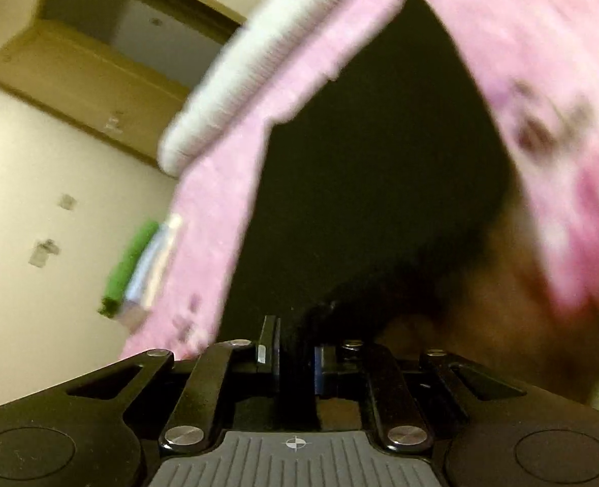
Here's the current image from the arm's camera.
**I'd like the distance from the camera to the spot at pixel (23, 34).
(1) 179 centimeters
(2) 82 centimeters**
1

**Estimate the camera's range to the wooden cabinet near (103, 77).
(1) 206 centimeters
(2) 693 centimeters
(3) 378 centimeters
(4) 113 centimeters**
1

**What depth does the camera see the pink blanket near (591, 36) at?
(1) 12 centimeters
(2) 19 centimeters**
2

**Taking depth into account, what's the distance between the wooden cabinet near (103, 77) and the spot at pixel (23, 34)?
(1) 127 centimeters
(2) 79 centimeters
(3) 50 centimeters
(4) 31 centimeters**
2

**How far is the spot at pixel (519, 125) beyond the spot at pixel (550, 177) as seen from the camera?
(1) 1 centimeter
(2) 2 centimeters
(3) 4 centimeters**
3

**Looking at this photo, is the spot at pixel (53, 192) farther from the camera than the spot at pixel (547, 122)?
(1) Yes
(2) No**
1

